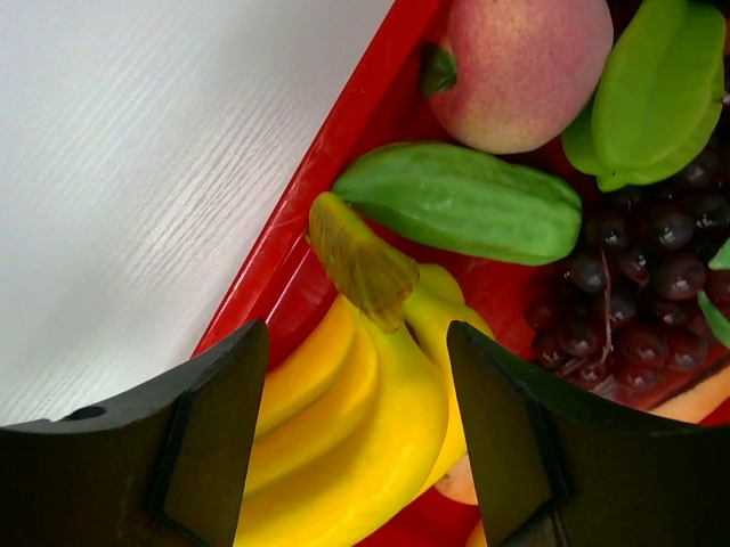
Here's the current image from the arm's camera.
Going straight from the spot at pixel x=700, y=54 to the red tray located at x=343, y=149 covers 14.3 centimetres.
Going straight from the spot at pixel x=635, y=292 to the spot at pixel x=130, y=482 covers 21.4 centimetres.
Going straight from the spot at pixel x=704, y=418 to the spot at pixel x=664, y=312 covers 10.7 centimetres.
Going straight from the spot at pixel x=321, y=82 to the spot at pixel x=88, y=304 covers 19.3 centimetres.
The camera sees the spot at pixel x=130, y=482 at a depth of 6.2 centimetres.
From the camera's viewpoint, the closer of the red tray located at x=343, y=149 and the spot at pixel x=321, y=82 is the red tray located at x=343, y=149.
